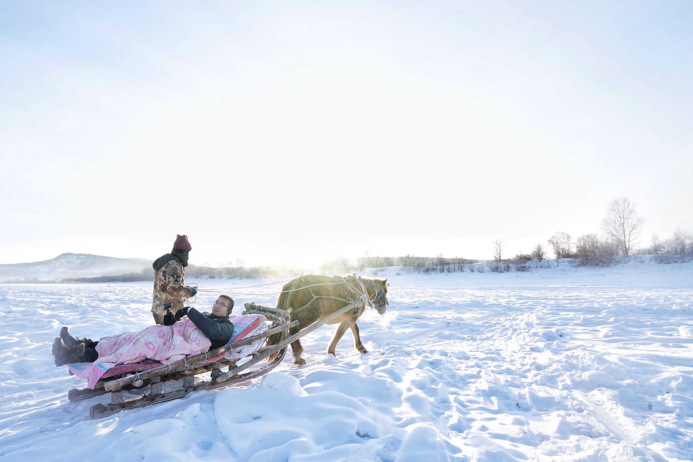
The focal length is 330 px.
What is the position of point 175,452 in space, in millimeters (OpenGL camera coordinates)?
(-1431, -1856, -2644)

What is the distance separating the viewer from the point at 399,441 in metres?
3.00

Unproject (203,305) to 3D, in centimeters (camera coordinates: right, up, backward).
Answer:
(-601, -317, -1341)

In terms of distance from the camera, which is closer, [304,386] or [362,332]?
[304,386]

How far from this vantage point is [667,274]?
25548mm

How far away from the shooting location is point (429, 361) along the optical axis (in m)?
5.66

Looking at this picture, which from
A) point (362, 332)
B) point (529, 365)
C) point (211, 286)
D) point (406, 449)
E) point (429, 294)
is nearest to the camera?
point (406, 449)

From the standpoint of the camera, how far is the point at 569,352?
596 cm

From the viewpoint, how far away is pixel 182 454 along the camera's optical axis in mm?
2632

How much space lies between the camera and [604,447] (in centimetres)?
303

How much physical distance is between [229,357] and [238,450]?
1.59 metres

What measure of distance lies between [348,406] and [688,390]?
4.08 meters

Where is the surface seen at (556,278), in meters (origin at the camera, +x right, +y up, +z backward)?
(16.04, -3.79, -26.53)

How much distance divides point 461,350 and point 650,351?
9.54 feet

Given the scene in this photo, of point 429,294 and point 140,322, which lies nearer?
point 140,322

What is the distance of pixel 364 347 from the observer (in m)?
6.42

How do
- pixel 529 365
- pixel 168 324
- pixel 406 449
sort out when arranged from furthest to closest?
pixel 529 365 → pixel 168 324 → pixel 406 449

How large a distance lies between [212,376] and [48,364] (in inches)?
150

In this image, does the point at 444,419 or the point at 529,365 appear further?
the point at 529,365

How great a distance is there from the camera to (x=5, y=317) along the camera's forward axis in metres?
8.71

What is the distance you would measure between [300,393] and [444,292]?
15859mm

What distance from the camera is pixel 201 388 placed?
397cm

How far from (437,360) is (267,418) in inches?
133
